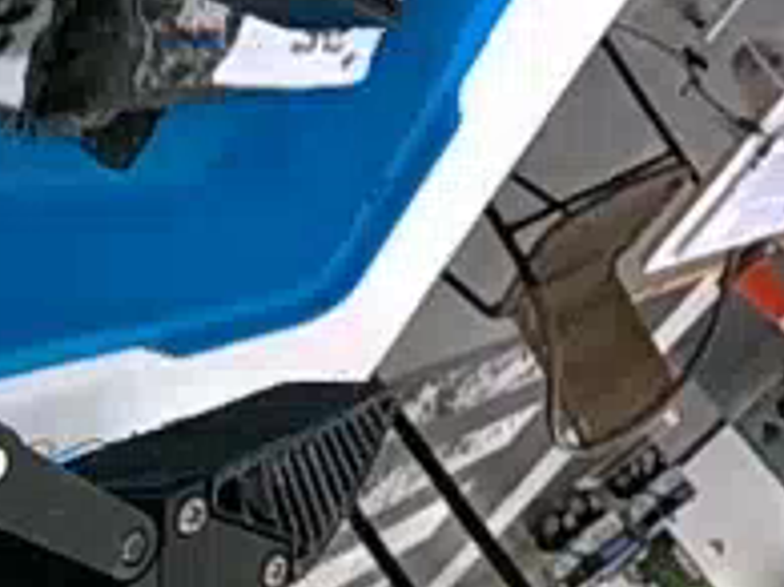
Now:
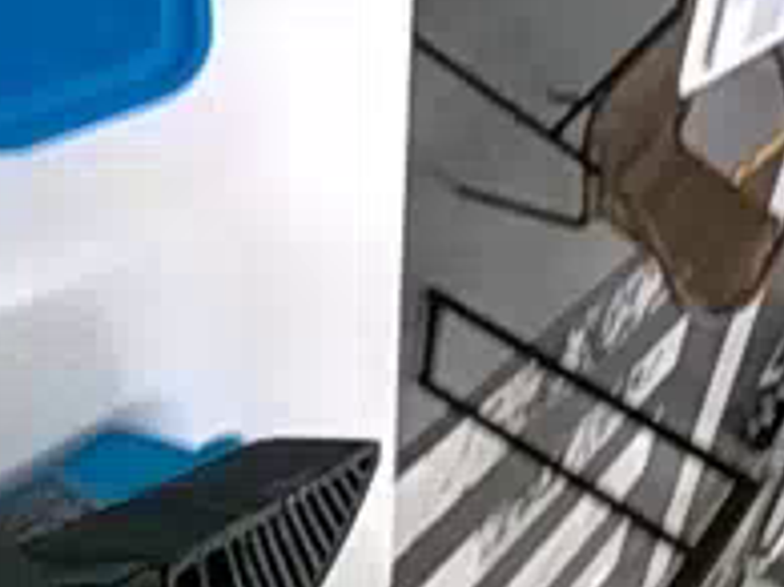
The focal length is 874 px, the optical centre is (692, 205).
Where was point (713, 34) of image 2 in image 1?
[695, 231]
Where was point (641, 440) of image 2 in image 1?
[439, 507]
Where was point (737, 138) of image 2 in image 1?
hidden
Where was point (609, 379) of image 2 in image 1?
[439, 438]
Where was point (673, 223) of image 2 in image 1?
[577, 350]
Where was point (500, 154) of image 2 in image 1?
hidden
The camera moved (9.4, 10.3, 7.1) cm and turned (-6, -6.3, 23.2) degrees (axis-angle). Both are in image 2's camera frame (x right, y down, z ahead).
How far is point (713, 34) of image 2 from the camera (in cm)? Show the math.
Same point in image 1: (695, 231)
Lens distortion: small
With the camera's turn undone = (695, 231) rotated by (6, 6.3, -23.2) degrees = (781, 119)
Shift in y = 119 - 34 = 85 px
Pixels from centre = 119 - 205 = -86 px
Depth = (focal length * move down - pixels from centre * move ahead) / shift = (874 * 10.3 - (-86) * 7.1) / 85 = (9002.2 - (-610.6)) / 85 = 9612.8 / 85 = 113.1 cm
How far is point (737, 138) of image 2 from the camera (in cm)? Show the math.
Same point in image 1: hidden, so can't triangulate
Estimated depth ~ 419.1 cm
